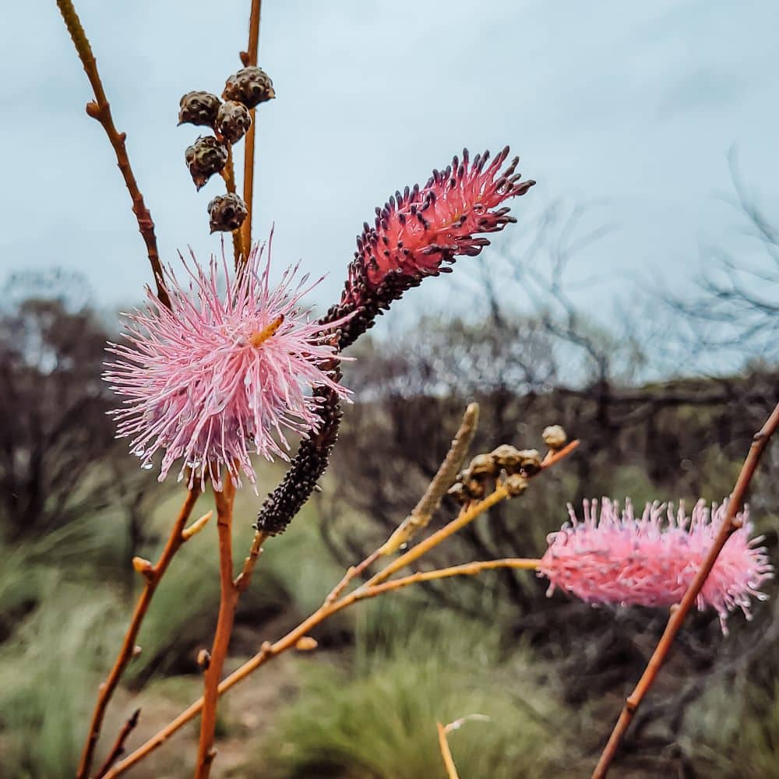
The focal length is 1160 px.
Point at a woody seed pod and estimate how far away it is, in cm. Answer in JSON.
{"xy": [206, 159], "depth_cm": 15.1}
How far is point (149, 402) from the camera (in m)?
0.156
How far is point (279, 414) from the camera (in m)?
0.159
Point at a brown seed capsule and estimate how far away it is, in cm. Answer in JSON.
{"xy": [249, 86], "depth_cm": 15.8}
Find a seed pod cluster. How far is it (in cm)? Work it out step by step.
Pixel: (223, 135)
Endpoints: (211, 230), (233, 73)
Size in the image = sqrt((233 - 211)**2 + (230 - 73)**2) = 159 px
True size ~ 2.1 cm
Distance from the camera = focal length * true size / size in the image = 1160 * 2.1 / 159 = 15.3 cm
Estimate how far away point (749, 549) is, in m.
0.226
